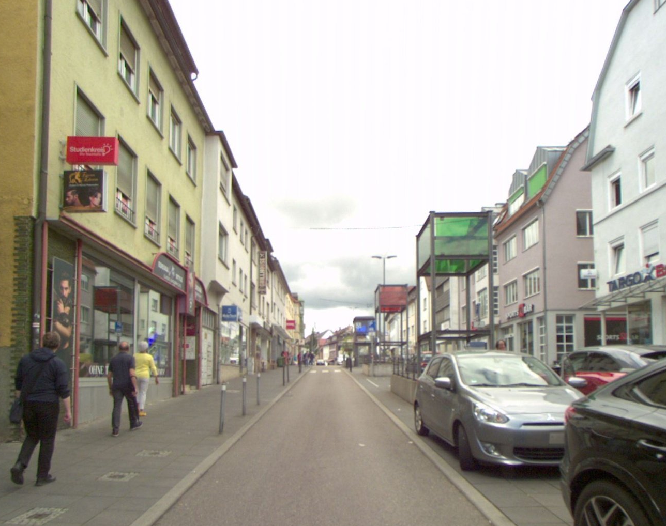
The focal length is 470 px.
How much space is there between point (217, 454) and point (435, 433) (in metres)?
3.52

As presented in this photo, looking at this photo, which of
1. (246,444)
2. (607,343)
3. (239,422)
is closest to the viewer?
(246,444)

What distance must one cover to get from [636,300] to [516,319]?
12.2m

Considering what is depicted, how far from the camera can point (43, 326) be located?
751 cm

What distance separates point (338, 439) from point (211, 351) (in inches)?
466

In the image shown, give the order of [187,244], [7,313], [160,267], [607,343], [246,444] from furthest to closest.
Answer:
1. [607,343]
2. [187,244]
3. [160,267]
4. [246,444]
5. [7,313]

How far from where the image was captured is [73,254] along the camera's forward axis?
862 centimetres

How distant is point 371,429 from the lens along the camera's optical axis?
30.6 feet

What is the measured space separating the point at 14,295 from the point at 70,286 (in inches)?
47.4

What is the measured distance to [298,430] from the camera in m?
9.47

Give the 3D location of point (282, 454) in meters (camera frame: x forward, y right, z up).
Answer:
(7.25, -0.82, -3.12)

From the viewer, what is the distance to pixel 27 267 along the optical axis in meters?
7.33

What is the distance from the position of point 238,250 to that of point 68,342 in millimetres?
16786

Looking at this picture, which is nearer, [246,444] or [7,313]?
[7,313]

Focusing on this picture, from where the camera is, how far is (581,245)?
27.5 m

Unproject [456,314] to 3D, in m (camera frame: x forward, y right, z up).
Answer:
(47.31, 12.30, -5.32)

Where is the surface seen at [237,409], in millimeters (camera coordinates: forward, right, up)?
(12534, -2668, -4065)

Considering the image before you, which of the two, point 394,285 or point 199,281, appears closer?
point 199,281

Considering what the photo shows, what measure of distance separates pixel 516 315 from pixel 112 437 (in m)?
28.4

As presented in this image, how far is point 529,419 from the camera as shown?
5113mm

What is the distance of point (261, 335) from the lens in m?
33.7

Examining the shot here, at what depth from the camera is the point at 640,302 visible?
19.1 metres
